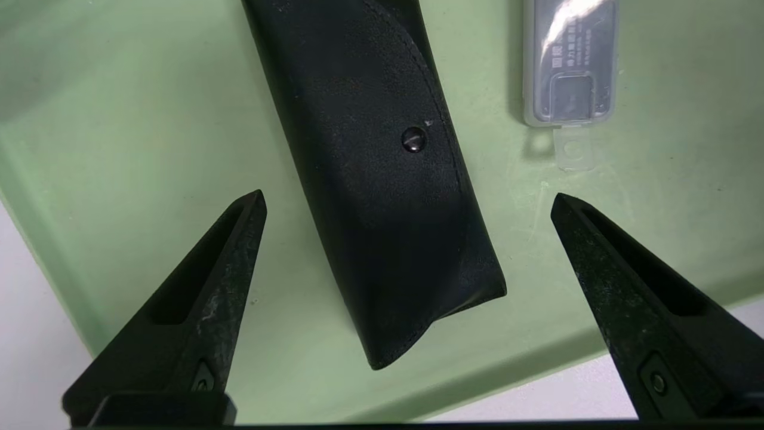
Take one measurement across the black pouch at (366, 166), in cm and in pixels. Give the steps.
Physical span ≈ 6.6 cm
Edges: (303, 187), (456, 138)
Span in the image = √((456 - 303)² + (187 - 138)²) = 161 px
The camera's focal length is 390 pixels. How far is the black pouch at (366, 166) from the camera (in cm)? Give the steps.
Depth = focal length × physical span / span in the image = 390 × 6.6 / 161 = 16.0 cm
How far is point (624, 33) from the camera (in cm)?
17.1
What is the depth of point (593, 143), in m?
0.18
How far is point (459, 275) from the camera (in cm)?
16.4
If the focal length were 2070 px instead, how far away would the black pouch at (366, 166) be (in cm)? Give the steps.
Depth = focal length × physical span / span in the image = 2070 × 6.6 / 161 = 84.9 cm
